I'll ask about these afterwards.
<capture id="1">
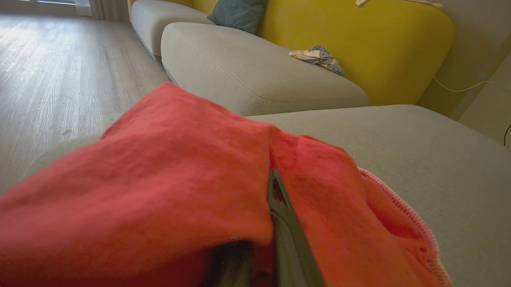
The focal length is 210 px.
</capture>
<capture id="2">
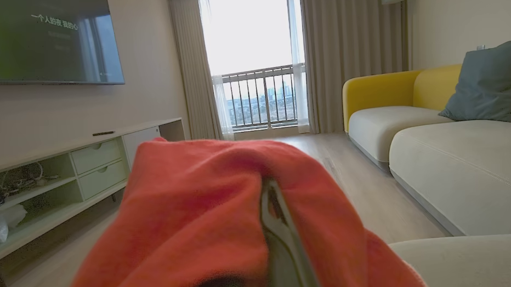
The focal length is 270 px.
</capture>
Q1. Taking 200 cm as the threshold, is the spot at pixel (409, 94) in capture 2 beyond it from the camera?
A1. Yes

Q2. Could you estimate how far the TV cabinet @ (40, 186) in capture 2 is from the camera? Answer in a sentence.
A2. The TV cabinet @ (40, 186) in capture 2 is at a depth of 130.8 cm.

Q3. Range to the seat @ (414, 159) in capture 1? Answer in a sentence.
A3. Relative to the camera, the seat @ (414, 159) in capture 1 sits at a depth of 35.5 cm.

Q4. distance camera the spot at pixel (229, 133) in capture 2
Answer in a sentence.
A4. From where the picture was taken, the spot at pixel (229, 133) in capture 2 is about 377.8 cm away.

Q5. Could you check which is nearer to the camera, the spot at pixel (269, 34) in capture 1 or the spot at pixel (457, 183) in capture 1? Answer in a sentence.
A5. Depth-wise, of the spot at pixel (269, 34) in capture 1 and the spot at pixel (457, 183) in capture 1, the nearer is the spot at pixel (457, 183) in capture 1.

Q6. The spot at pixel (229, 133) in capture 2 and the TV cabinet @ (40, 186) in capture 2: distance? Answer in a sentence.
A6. The vector from the spot at pixel (229, 133) in capture 2 to the TV cabinet @ (40, 186) in capture 2 has a length of 258.8 cm.

